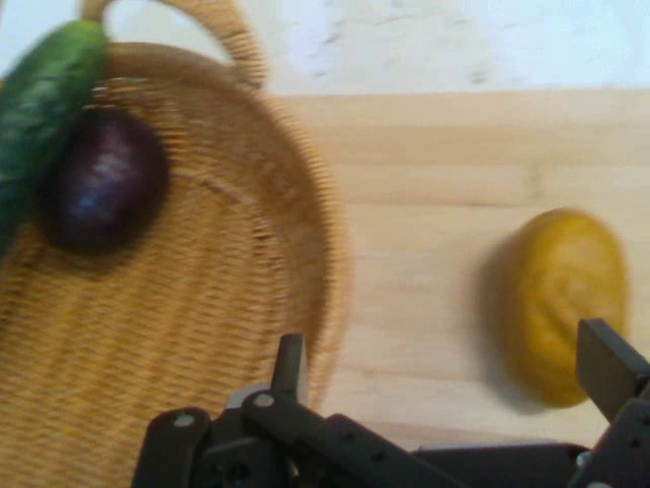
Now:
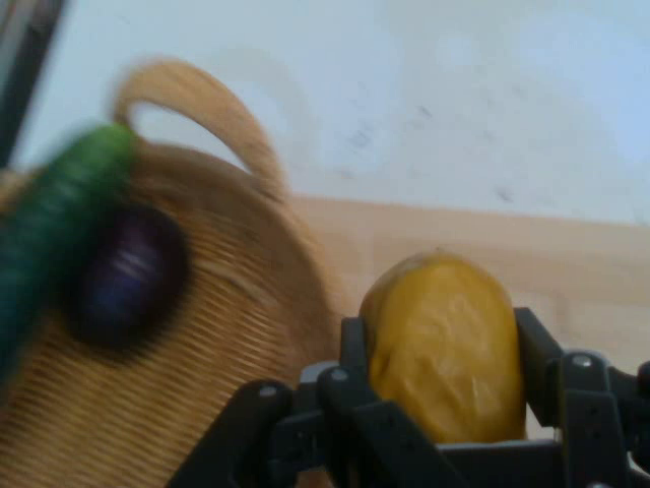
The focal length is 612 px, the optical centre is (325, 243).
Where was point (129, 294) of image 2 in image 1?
[110, 195]
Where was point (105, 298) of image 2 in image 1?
[85, 200]
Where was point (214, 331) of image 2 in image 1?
[198, 237]
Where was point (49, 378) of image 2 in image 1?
[27, 296]
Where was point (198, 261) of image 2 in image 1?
[174, 168]
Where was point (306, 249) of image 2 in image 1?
[294, 134]
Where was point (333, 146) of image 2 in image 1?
[304, 46]
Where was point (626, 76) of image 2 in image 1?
out of view
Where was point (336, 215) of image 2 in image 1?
[313, 114]
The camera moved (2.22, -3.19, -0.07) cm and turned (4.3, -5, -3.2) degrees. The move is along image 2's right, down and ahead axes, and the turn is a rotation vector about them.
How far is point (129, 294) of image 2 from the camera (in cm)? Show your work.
In image 1: (110, 195)
Lens distortion: small
With the camera's turn undone = (110, 195) rotated by (-4.3, 5, 3.2) degrees = (171, 232)
Parallax in y = 232 − 294 = -62 px
Pixels from centre = 232 − 243 = -11 px
Depth = (focal length × move down − pixels from centre × move ahead) ÷ parallax = (612 × (-3.19) − (-11) × (-0.07)) ÷ (-62) = (-1952.28 − 0.77) ÷ (-62) = -1953.05 ÷ (-62) = 31.5 cm
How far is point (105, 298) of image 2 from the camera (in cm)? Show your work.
In image 1: (85, 200)
Lens distortion: small
With the camera's turn undone = (85, 200) rotated by (-4.3, 5, 3.2) degrees = (147, 235)
Parallax in y = 235 − 298 = -63 px
Pixels from centre = 235 − 243 = -8 px
Depth = (focal length × move down − pixels from centre × move ahead) ÷ parallax = (612 × (-3.19) − (-8) × (-0.07)) ÷ (-63) = (-1952.28 − 0.56) ÷ (-63) = -1952.84 ÷ (-63) = 31.0 cm
